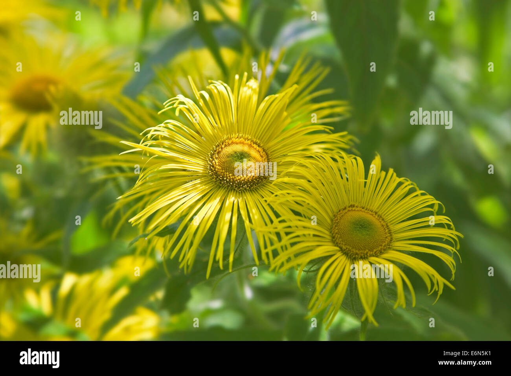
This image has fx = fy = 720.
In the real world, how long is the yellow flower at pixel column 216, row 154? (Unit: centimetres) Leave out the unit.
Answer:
12.2
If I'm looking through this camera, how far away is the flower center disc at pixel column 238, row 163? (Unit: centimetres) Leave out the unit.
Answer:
35.9
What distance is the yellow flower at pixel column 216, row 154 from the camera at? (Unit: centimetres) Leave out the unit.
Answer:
36.9
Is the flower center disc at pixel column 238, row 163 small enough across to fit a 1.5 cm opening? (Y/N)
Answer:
N.
